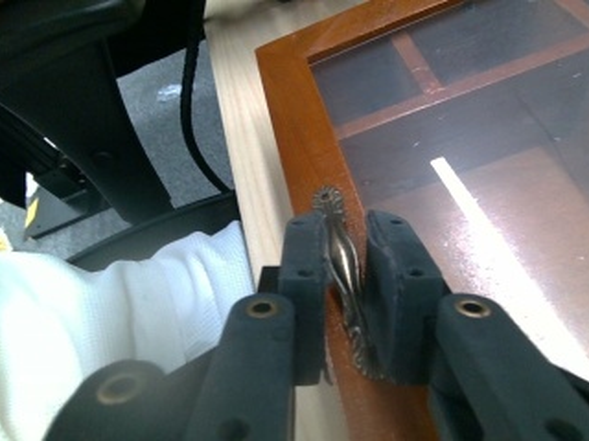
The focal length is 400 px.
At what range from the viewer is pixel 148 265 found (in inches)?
12.73

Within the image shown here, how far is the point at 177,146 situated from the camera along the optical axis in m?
1.409

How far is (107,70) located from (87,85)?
0.83 inches

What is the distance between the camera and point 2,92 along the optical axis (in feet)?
1.090

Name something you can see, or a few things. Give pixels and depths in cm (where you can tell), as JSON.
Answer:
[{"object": "small ornate metal handle", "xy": [343, 267]}, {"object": "glass lid", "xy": [519, 138]}, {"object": "white sleeve", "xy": [57, 311], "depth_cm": 25.0}]

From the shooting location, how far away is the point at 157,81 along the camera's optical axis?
1.687 meters

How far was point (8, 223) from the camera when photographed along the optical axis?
1.527 m

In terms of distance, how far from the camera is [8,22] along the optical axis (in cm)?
28.9

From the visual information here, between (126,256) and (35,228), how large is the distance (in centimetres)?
118.9

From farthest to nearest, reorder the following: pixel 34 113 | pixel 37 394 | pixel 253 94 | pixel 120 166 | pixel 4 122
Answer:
pixel 4 122, pixel 120 166, pixel 34 113, pixel 253 94, pixel 37 394

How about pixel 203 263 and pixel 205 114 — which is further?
pixel 205 114

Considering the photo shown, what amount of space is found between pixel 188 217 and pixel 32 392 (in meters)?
0.239

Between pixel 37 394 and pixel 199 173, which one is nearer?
pixel 37 394

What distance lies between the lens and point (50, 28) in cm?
27.6

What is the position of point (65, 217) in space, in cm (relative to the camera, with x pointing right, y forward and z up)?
(-76.9, 137.1, 0.9)

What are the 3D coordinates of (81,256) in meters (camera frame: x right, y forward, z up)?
(-0.233, 0.447, -0.039)

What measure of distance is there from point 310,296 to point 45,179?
4.930ft

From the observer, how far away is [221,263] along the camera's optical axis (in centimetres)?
29.6
